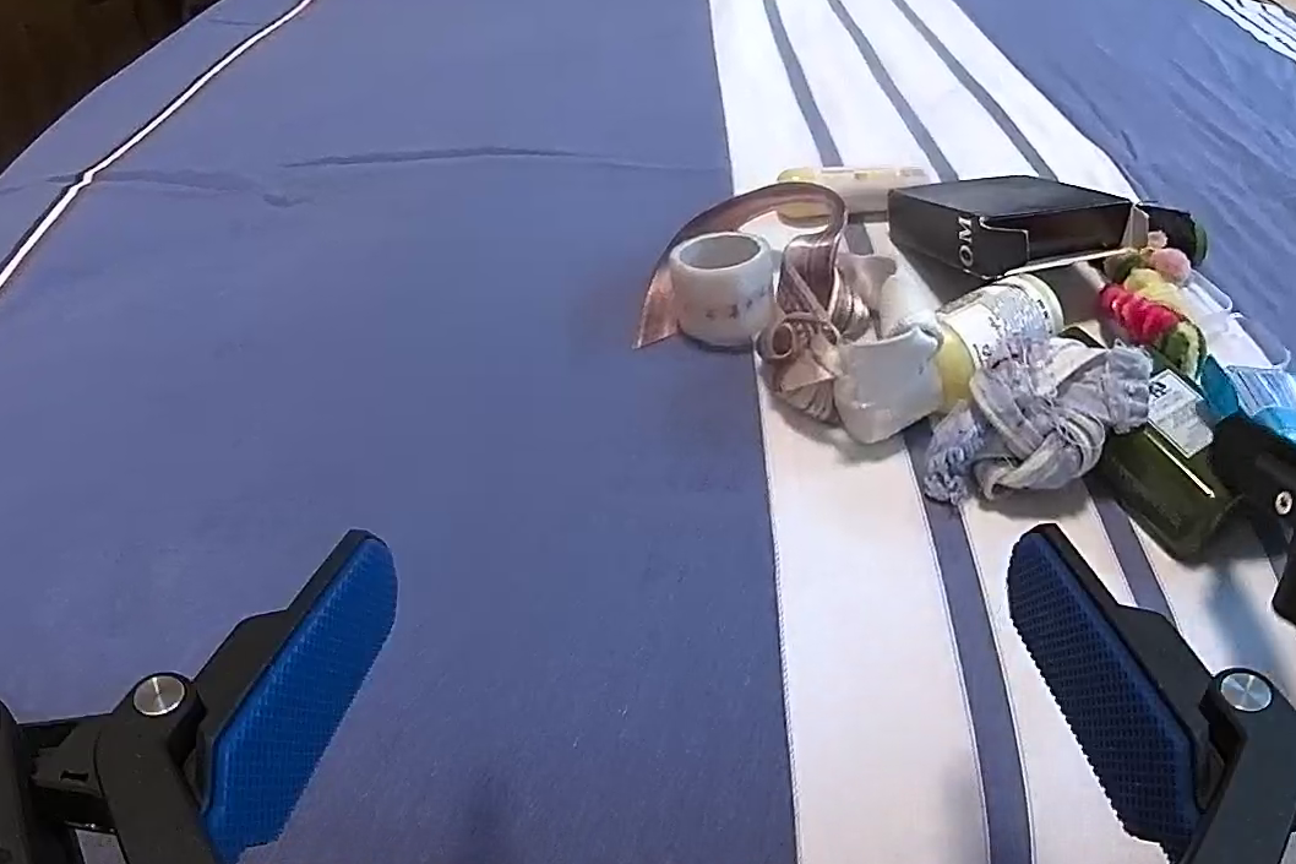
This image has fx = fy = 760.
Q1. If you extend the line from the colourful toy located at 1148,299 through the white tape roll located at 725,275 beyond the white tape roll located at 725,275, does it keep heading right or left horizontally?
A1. left

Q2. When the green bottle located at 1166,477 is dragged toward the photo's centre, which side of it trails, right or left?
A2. right

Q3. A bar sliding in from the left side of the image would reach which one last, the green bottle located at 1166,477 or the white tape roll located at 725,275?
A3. the green bottle

